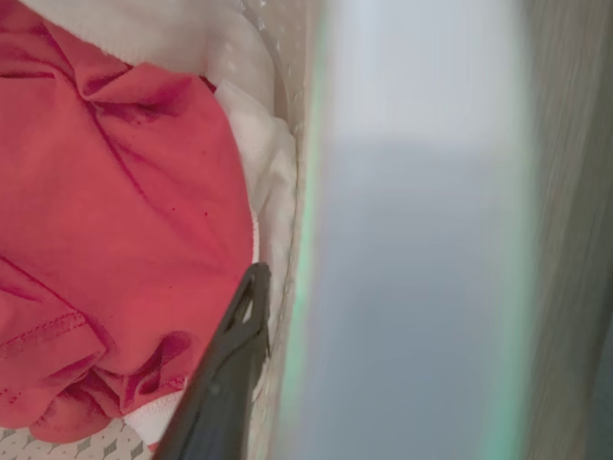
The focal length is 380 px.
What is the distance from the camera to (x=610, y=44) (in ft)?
0.661

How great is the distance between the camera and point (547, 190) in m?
0.218

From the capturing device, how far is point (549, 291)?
22.2cm

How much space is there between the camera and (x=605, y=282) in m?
0.211

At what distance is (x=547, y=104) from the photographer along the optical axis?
0.697 feet

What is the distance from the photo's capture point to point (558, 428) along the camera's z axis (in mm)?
228

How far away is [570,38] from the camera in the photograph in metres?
0.207

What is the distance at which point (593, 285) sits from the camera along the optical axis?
0.213 meters

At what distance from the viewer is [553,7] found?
207 mm
